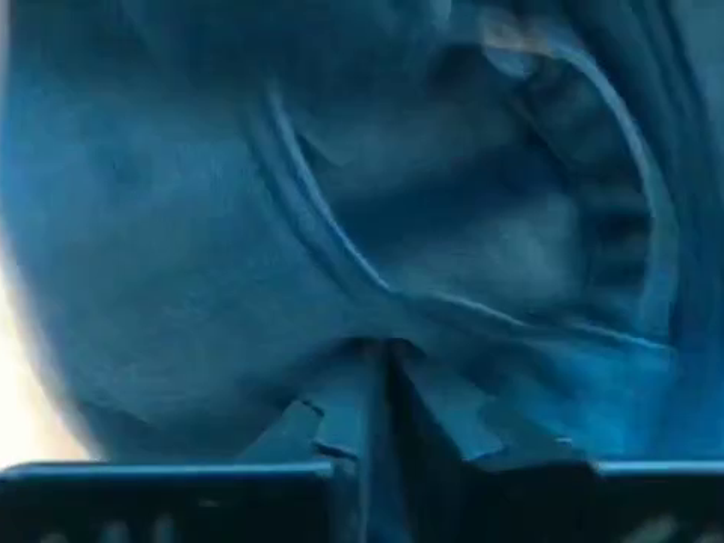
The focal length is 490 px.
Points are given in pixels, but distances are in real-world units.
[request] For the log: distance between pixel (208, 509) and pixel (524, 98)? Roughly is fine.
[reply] 11 cm
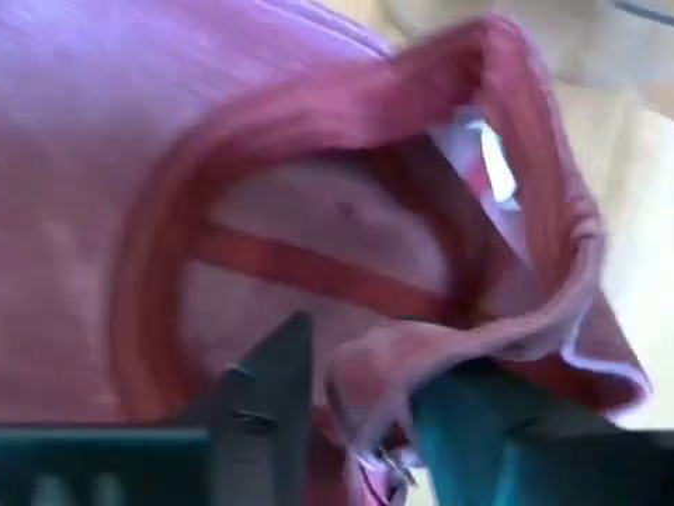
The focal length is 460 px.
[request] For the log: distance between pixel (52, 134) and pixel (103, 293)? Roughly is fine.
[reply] 6 cm
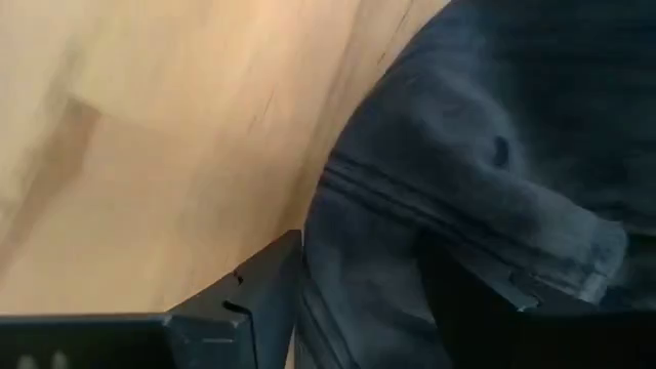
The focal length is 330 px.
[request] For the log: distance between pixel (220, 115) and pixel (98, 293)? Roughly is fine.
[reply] 8 cm
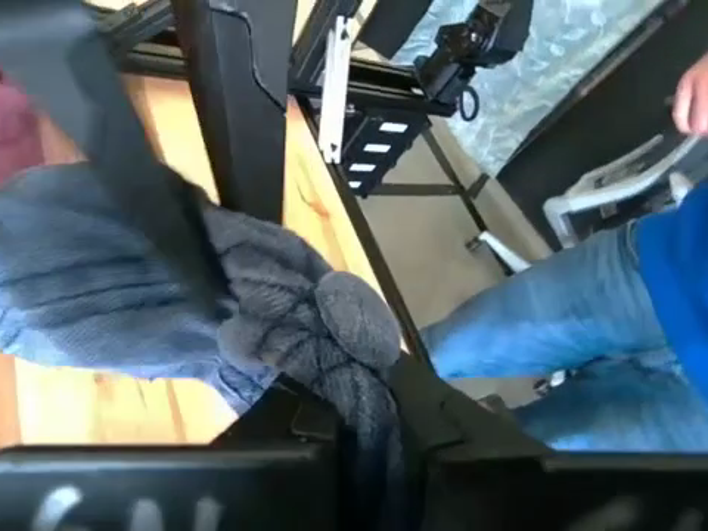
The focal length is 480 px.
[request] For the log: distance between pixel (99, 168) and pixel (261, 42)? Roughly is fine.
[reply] 3 cm
